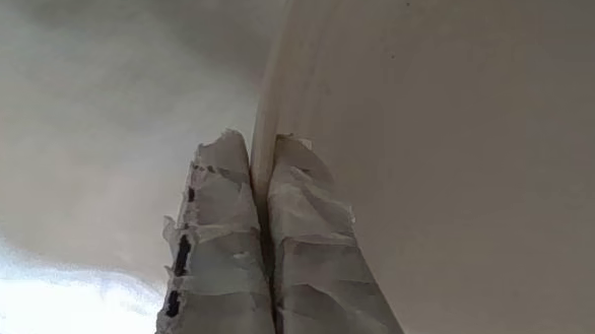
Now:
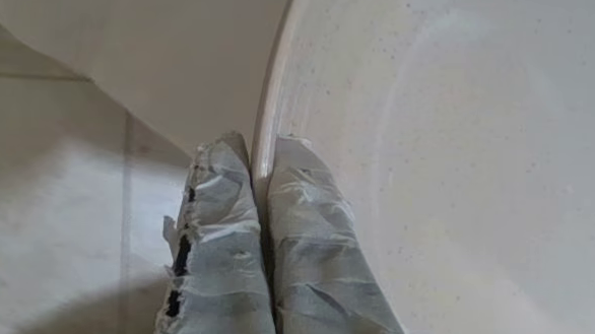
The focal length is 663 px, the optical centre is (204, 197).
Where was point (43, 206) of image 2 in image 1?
out of view
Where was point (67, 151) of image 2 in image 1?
out of view
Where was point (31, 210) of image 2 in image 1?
out of view
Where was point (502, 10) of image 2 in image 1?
out of view
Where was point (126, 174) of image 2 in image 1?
out of view
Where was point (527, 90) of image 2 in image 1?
out of view
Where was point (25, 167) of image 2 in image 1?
out of view
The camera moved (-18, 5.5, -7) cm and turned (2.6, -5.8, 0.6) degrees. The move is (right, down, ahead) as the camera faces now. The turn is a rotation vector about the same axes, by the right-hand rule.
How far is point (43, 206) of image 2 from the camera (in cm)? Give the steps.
In image 1: out of view, so can't triangulate
Depth ≈ 67.4 cm
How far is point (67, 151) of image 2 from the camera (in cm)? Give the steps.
In image 1: out of view, so can't triangulate
Depth ≈ 67.5 cm
